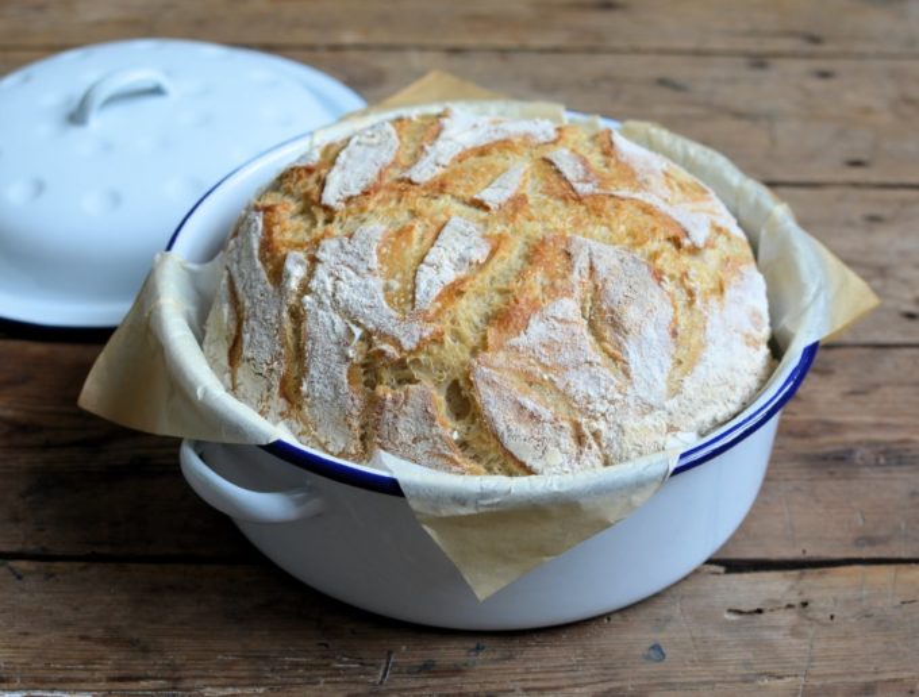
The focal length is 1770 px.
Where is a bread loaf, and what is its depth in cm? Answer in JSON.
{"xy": [488, 299], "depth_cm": 68.9}
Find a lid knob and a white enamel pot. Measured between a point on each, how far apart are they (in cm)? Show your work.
Lid knob: at (118, 91), depth ≈ 86.3 cm
White enamel pot: at (398, 551), depth ≈ 66.2 cm
Offset in the image plane ≈ 24.7 cm
Depth offset = 86.3 - 66.2 = 20.1 cm
Distance = √(offset in the image plane² + depth offset²) = √(24.7² + 20.1²) = 31.8 cm
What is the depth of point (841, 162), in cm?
100.5
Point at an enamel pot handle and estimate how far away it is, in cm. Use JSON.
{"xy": [245, 496], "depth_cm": 66.0}
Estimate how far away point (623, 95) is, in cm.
106.9
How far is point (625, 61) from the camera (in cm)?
110.9
